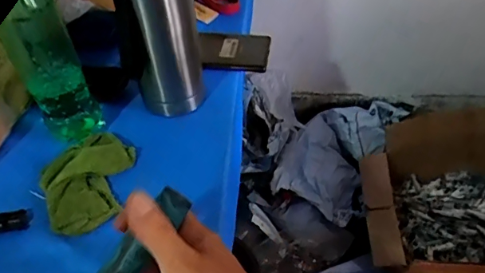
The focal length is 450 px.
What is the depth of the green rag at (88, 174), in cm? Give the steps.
Edges: (88, 138), (87, 233)
True span ~ 10.2 cm
Apparent span = sqrt((88 - 87)**2 + (233 - 138)**2) = 95 px
Distance from the camera = focal length * true span / apparent span = 450 * 10.2 / 95 = 48.3 cm
